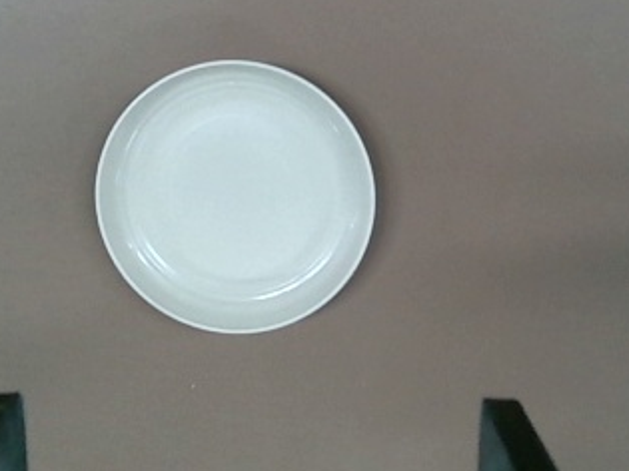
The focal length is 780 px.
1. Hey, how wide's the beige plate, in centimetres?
20.0 cm.
